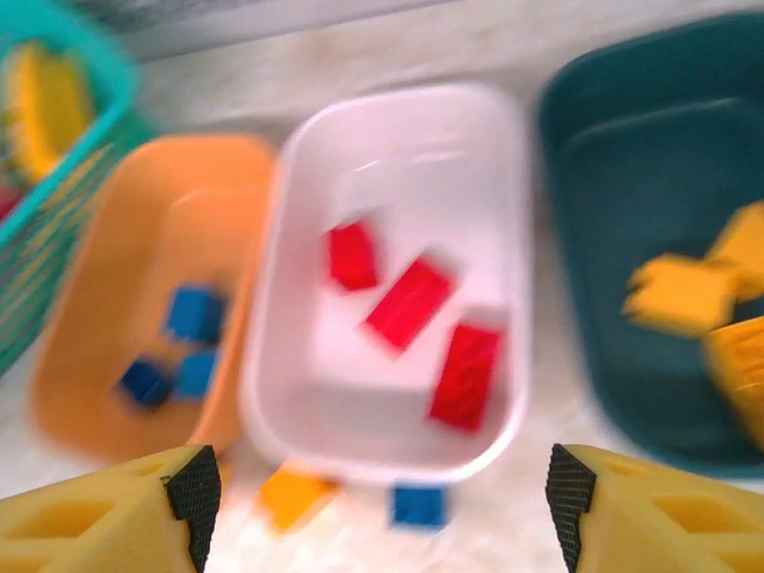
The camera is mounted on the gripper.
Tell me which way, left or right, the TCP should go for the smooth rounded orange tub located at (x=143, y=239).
Left
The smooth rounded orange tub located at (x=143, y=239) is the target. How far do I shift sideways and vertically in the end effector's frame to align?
206 mm left, then 63 mm down
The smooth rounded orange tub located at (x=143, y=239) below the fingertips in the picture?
No
